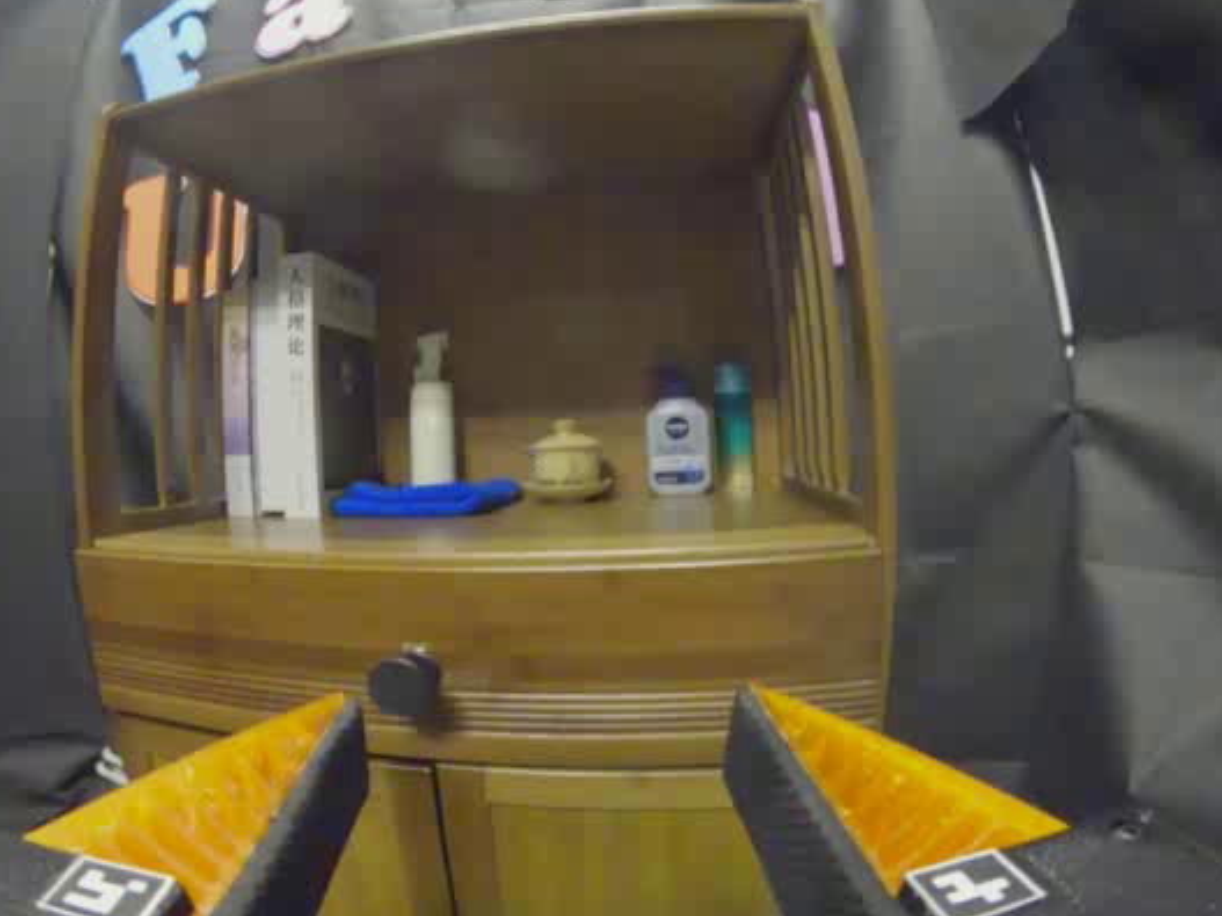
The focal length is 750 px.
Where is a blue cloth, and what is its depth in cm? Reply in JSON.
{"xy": [471, 499], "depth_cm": 73.1}
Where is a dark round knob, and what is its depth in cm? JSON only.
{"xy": [409, 680], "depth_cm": 38.2}
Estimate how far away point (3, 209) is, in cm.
99.5
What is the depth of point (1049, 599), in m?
0.878
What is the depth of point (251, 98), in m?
0.558
